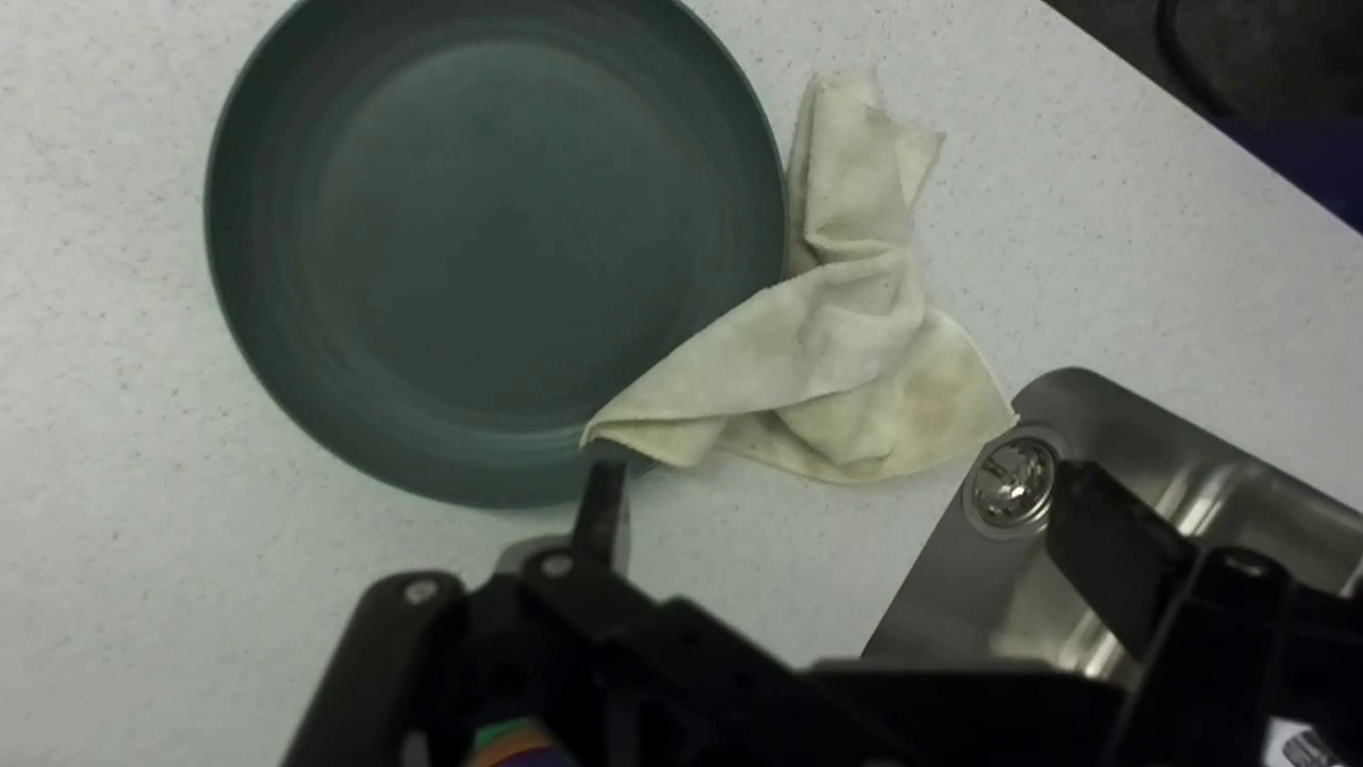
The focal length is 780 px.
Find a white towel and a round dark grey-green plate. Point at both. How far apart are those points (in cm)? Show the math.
White towel: pixel (835, 385), depth ≈ 40.4 cm
Round dark grey-green plate: pixel (494, 204), depth ≈ 36.6 cm
Gap across the image ≈ 18.7 cm
Depth gap = 40.4 − 36.6 = 3.8 cm
Straight-line distance = √(gap across the image² + depth gap²) = √(18.7² + 3.8²) = 19.1 cm
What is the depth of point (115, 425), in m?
0.364
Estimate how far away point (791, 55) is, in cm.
37.9
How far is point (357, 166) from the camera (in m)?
0.348
